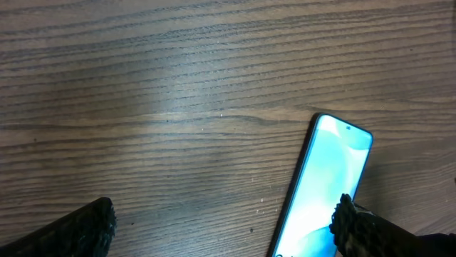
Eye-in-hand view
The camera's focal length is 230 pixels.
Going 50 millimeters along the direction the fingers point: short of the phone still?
Yes.

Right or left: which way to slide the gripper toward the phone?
Right.

